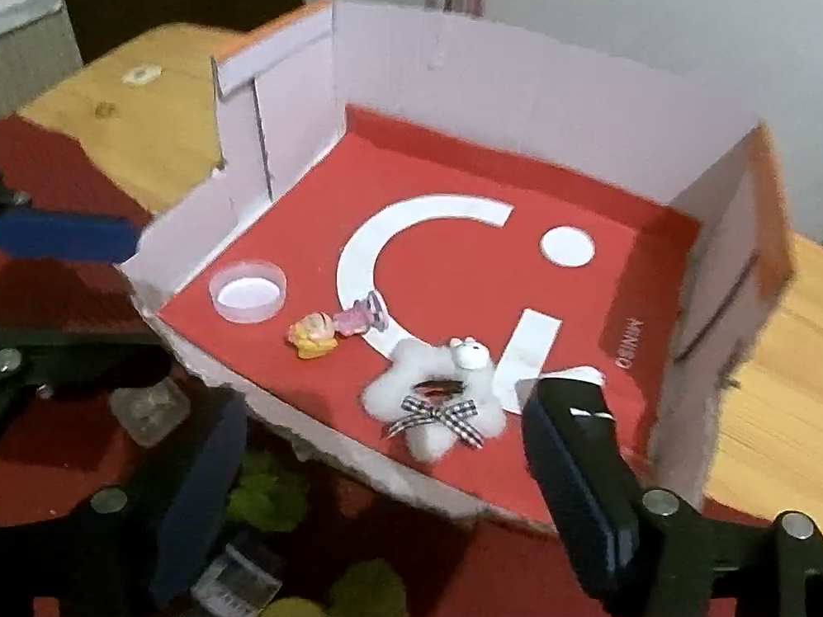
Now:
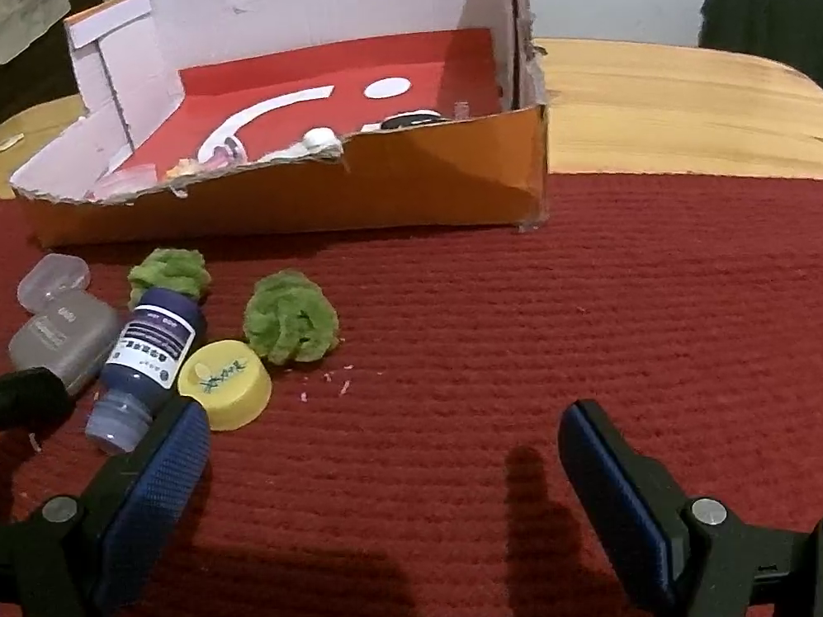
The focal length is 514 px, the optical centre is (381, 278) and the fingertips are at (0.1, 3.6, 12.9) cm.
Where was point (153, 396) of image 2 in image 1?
out of view
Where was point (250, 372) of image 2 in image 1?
out of view
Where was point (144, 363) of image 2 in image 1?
[228, 613]
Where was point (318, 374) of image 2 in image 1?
out of view
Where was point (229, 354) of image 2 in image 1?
out of view
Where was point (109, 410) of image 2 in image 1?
out of view
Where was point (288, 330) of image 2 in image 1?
out of view
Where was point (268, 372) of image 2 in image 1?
out of view
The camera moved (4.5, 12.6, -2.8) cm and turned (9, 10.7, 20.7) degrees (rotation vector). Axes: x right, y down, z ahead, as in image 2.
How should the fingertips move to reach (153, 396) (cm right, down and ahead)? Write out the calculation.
Match in image 1: out of view, so can't triangulate
Depth ≈ 14.6 cm
Right of the camera ≈ -7.1 cm
Down from the camera ≈ 3.7 cm
From the fingertips = (right, down, depth) − fingertips = (-7.1, 3.7, 14.6) − (0.1, 3.6, 12.9) = (-7.2, 0.1, 1.7) cm
Between the fingers? no
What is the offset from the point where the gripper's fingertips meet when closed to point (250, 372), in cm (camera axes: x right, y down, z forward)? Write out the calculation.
Match in image 1: out of view, so can't triangulate
Depth ≈ 14.9 cm
Right of the camera = (x − centre x) × depth ÷ focal length = (250 − 381) × 14.9 ÷ 514 = -3.8 cm
Down from the camera = (y − centre y) × depth ÷ focal length = (372 − 278) × 14.9 ÷ 514 = 2.7 cm
From the fingertips = (right, down, depth) − fingertips = (-3.8, 2.7, 14.9) − (0.1, 3.6, 12.9) = (-3.9, -0.9, 2.0) cm
Between the fingers? no
